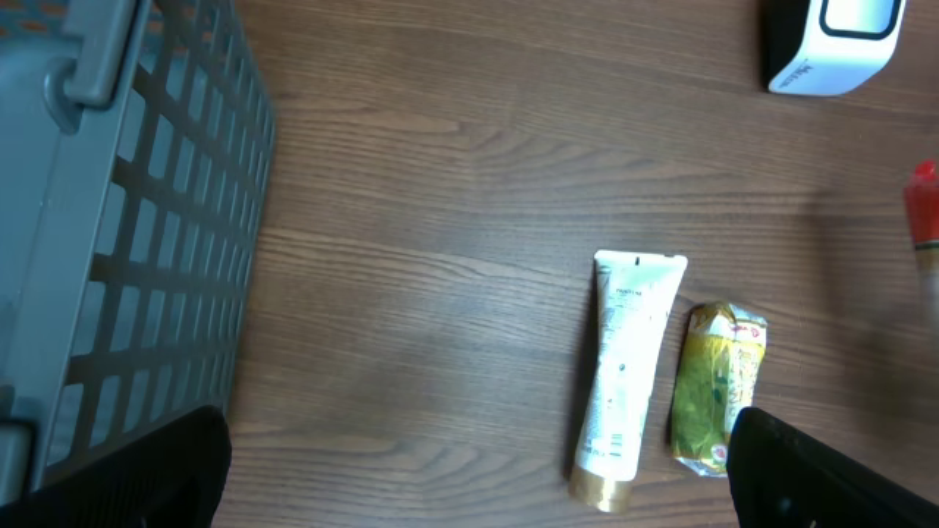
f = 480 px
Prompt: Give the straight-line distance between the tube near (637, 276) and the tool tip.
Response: 33.7 cm

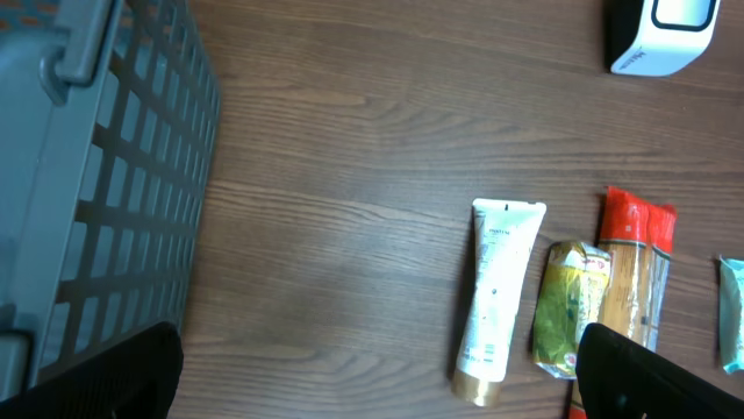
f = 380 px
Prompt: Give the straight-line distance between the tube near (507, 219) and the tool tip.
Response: 33.4 cm

